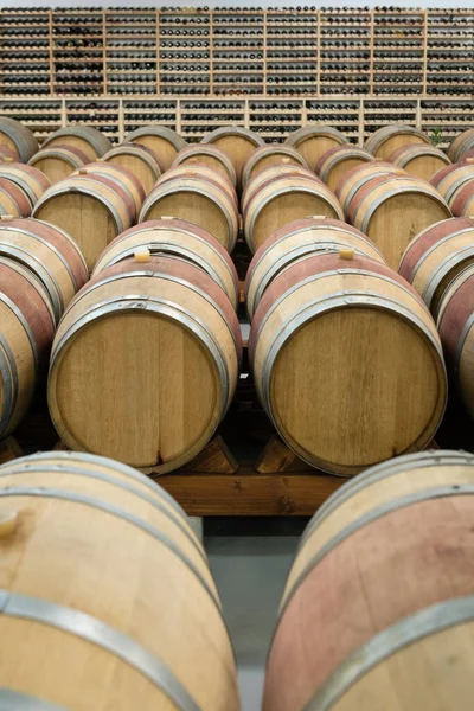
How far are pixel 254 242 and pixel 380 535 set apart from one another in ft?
11.9

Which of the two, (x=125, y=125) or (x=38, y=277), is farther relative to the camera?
(x=125, y=125)

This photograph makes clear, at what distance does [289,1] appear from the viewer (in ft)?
42.8

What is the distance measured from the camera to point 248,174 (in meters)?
7.01

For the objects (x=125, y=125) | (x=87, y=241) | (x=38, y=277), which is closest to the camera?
(x=38, y=277)

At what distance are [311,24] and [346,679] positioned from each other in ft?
41.4

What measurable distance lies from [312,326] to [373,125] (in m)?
9.47

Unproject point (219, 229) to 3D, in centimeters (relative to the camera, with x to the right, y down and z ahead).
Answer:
(-10, -74, 506)

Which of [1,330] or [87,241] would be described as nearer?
[1,330]

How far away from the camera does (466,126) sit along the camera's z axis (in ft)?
40.3

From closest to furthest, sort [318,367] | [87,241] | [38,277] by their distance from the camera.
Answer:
[318,367]
[38,277]
[87,241]

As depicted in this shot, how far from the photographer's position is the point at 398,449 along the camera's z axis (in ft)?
9.87

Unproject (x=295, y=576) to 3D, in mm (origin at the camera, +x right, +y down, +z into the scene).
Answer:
(115, 433, 1695)

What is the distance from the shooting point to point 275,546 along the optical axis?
3373 millimetres

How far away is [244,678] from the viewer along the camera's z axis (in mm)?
2539

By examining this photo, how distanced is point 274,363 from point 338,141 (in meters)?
5.85

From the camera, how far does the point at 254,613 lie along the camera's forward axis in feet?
9.57

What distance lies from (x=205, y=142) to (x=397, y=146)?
6.24 ft

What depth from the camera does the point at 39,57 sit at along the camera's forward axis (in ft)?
42.0

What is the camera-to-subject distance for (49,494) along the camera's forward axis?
1.59 metres

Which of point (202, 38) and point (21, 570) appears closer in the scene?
point (21, 570)

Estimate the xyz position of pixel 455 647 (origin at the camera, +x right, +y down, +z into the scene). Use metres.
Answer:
(0.31, 0.41, 1.21)

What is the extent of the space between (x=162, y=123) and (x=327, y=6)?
3.50 m
